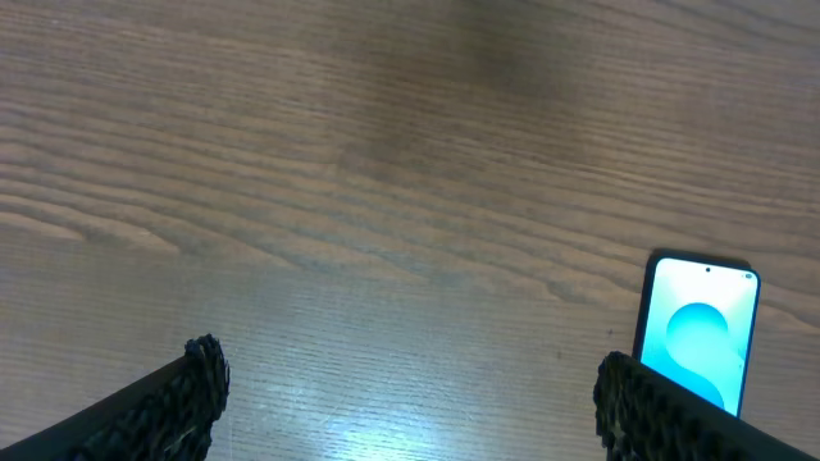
How much further along its pointing direction must the tool tip go to reach the level of the phone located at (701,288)?
Approx. 160 millimetres.
do i go right to grab the phone?
yes
